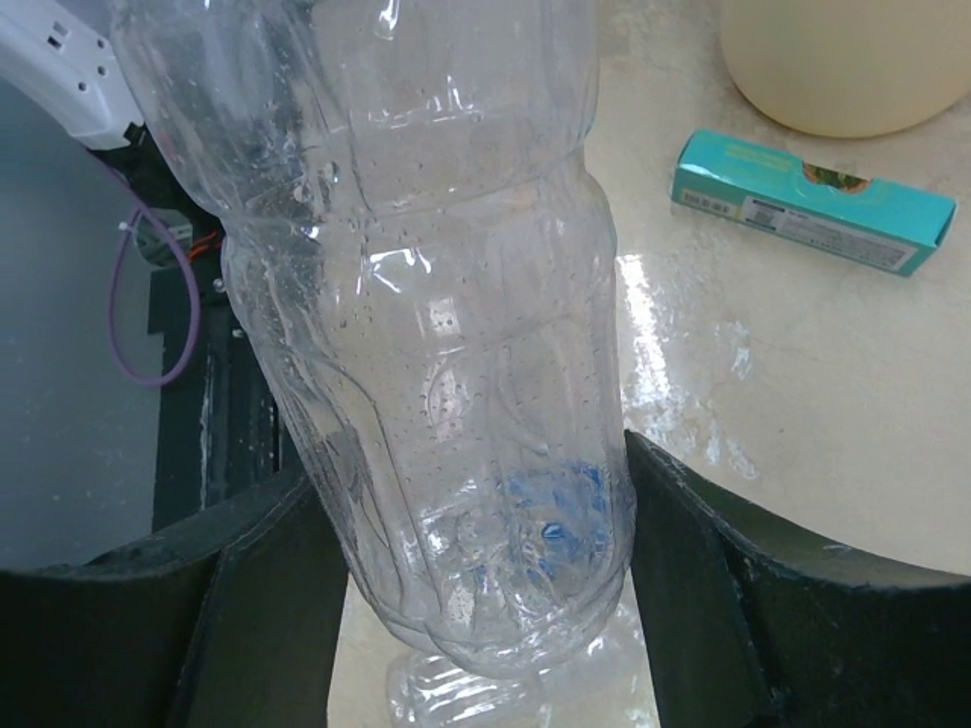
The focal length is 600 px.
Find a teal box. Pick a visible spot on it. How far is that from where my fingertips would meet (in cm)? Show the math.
Where the fingertips would meet: at (491, 445), depth ≈ 14.9 cm
Teal box: at (882, 223), depth ≈ 40.9 cm
Ahead = object depth - fingertip depth = 40.9 - 14.9 = 26.0 cm
Right of the fingertips ≈ 26.8 cm
Down from the fingertips ≈ -12.1 cm
Straight-line distance = √(ahead² + right² + down²) = √(26.0² + 26.8² + (-12.1)²) = 39.3 cm
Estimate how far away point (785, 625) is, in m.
0.061
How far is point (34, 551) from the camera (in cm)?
52.0
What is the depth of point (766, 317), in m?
0.456
